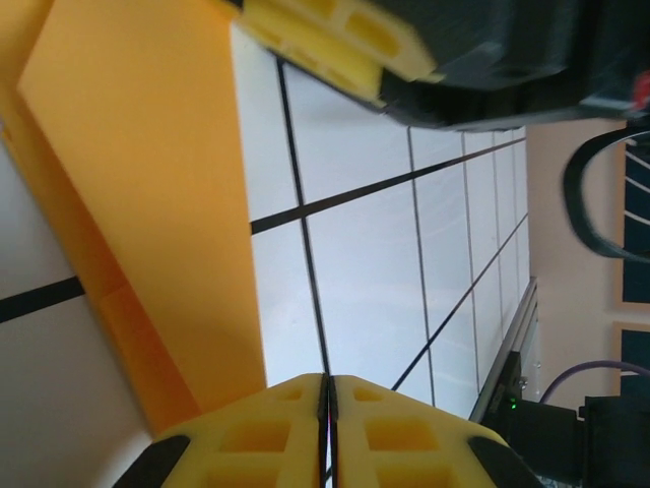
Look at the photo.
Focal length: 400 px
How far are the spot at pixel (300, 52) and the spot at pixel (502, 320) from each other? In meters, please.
About 0.386m
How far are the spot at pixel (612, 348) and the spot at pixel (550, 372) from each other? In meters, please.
About 0.099m
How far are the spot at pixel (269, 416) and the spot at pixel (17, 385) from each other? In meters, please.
About 0.046m
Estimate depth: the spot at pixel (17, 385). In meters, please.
About 0.072m
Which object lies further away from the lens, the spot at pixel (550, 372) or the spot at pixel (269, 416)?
The spot at pixel (550, 372)
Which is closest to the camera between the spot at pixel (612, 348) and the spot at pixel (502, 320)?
The spot at pixel (502, 320)
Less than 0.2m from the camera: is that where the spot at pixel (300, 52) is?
Yes
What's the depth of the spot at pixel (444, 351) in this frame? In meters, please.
About 0.264m
